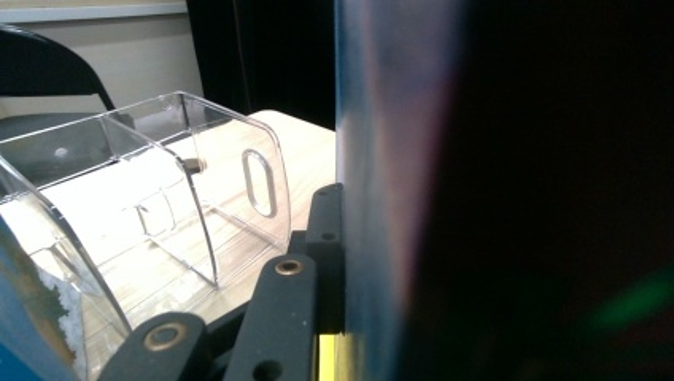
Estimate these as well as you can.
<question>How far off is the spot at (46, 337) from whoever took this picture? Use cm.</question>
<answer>23.4</answer>
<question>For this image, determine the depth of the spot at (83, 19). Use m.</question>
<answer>1.214</answer>
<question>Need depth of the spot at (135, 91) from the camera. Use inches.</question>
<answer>56.5</answer>
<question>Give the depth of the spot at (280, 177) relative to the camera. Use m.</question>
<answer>0.318</answer>
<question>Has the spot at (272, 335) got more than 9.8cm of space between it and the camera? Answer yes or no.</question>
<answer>no</answer>
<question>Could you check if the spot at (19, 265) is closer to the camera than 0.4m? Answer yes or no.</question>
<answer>yes</answer>
